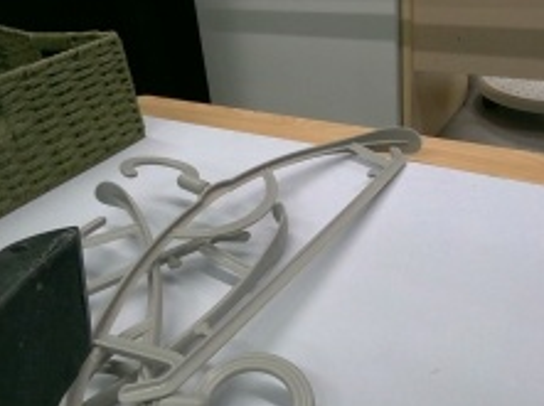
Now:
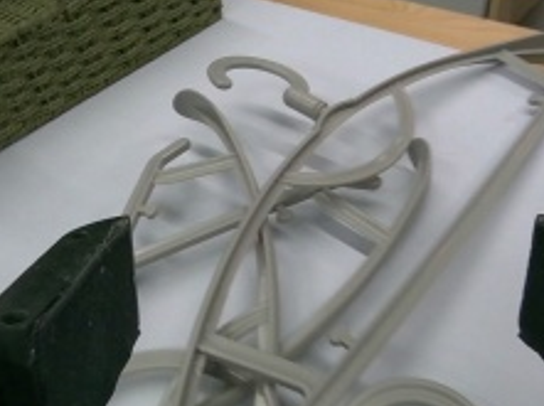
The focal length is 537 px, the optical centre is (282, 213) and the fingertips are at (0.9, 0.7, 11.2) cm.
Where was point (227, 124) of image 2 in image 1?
[134, 203]
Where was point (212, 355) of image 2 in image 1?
[104, 346]
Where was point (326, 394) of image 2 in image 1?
[187, 365]
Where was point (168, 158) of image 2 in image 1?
[89, 231]
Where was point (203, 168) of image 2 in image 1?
[114, 234]
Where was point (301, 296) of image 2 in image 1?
[184, 317]
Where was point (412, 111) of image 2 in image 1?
[276, 186]
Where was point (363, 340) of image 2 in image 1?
[218, 331]
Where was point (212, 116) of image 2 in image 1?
[123, 199]
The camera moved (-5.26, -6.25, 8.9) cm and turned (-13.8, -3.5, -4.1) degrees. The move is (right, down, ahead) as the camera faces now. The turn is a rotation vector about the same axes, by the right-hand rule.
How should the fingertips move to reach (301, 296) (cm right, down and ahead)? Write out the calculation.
Same point in image 1: (184, 317)
Lens distortion: small
Without the rotation = (184, 317) rotated by (13.8, 3.5, 4.1) degrees = (217, 180)
Shift in y = 180 - 296 = -116 px
Pixels from centre = 180 - 213 = -33 px
Depth = (focal length * move down - pixels from centre * move ahead) / shift = (537 * (-6.25) - (-33) * 8.9) / (-116) = (-3356.25 - (-293.7)) / (-116) = -3062.55 / (-116) = 26.4 cm
Right of the camera = (x - centre x) * depth / focal length = (301 - 282) * 26.4 / 537 = 0.9 cm
Down from the camera = (y - centre y) * depth / focal length = (296 - 213) * 26.4 / 537 = 4.1 cm
Offset = (right, down, depth) - fingertips = (0.9, 4.1, 26.4) - (0.9, 0.7, 11.2) = (0.0, 3.4, 15.2) cm
Would the fingertips close on that exact spot? no
